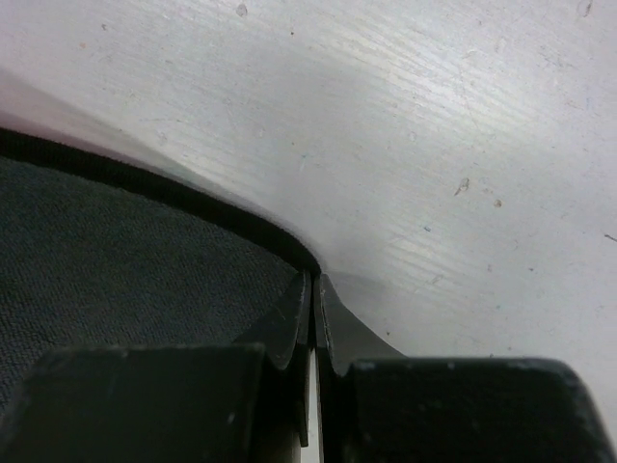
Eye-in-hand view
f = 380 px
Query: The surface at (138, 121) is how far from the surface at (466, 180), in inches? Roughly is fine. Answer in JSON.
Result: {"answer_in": 5}
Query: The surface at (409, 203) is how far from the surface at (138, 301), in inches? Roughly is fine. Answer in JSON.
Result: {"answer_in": 5}
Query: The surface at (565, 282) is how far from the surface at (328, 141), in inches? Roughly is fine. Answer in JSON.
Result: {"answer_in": 4}
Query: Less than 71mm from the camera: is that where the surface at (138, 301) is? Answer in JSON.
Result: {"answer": false}
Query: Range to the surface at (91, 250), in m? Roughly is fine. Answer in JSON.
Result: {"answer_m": 0.15}
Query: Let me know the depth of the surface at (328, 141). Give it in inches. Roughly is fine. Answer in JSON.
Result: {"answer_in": 5}
